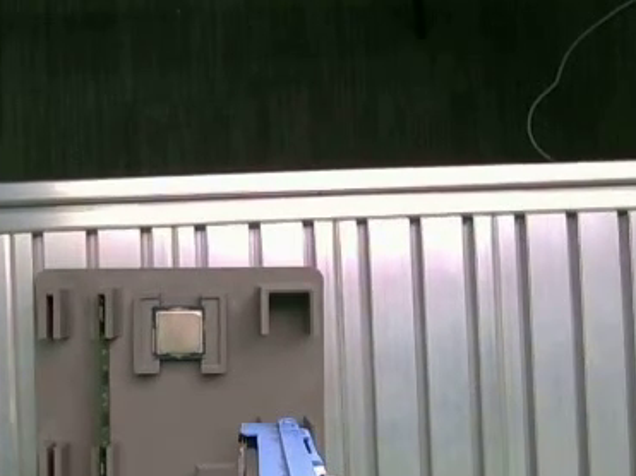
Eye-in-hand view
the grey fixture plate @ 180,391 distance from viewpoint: 46.9 centimetres.
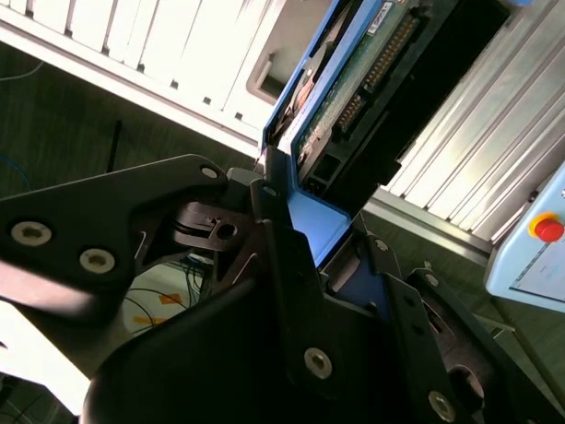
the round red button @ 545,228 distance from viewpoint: 44.7 centimetres.
